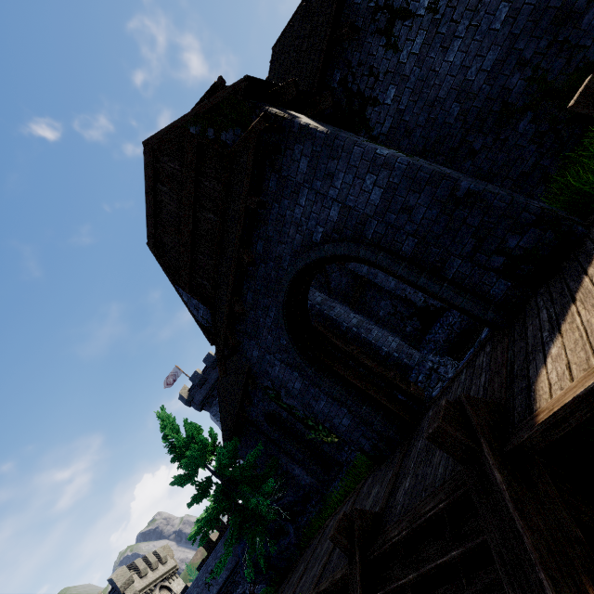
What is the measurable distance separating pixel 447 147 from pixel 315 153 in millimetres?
3473

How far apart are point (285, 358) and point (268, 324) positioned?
1.02 meters

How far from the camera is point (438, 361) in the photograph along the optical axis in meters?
9.25

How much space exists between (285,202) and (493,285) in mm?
3953

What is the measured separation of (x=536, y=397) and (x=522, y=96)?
20.0ft

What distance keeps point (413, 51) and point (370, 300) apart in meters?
10.6

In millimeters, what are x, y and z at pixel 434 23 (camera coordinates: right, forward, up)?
(2795, 6023, 5543)

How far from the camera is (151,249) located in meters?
9.30

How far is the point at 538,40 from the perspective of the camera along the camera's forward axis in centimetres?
534

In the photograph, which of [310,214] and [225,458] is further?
[225,458]

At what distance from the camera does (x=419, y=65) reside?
21.0ft

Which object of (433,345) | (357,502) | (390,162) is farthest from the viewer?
(433,345)

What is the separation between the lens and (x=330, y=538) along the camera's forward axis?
14.8ft

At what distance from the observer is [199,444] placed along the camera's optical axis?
13789mm

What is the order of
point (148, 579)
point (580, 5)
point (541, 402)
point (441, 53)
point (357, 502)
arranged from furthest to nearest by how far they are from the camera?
point (148, 579)
point (357, 502)
point (441, 53)
point (580, 5)
point (541, 402)

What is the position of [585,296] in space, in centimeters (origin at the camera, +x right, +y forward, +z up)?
(277, 285, 0)

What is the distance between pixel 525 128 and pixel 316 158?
14.1ft

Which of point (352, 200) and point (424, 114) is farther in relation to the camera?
point (424, 114)

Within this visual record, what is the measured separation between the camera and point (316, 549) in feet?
28.9

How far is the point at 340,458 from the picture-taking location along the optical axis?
41.1ft

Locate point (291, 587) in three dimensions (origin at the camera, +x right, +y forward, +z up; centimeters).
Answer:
(-15, 899, -881)

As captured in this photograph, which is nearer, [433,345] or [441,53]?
[441,53]

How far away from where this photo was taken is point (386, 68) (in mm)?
6750
